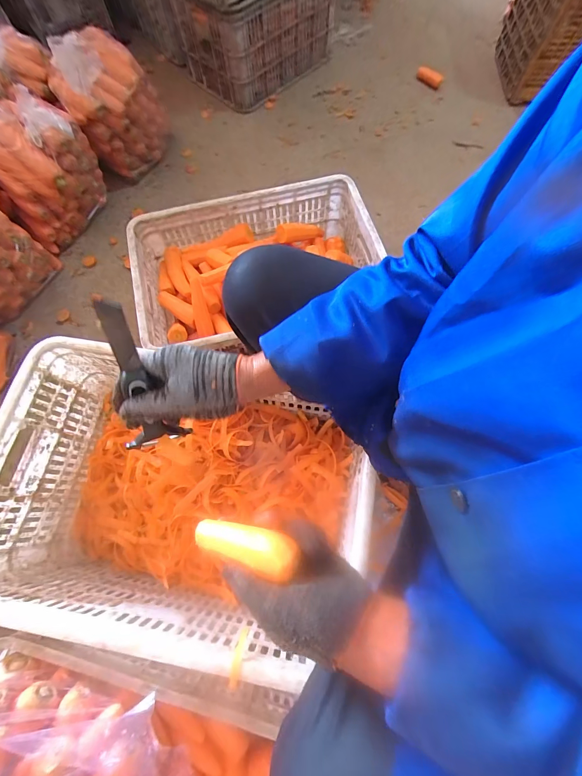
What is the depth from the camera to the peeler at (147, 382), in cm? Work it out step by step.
Edge pixels: (103, 298), (139, 448)
Real span across the line of sight ≈ 16.1 cm
Apparent span = sqrt((139 - 103)^2 + (448 - 298)^2) = 154 px
Focal length ≈ 330 px
Depth = focal length * real span / apparent span = 330 * 16.1 / 154 = 34.5 cm
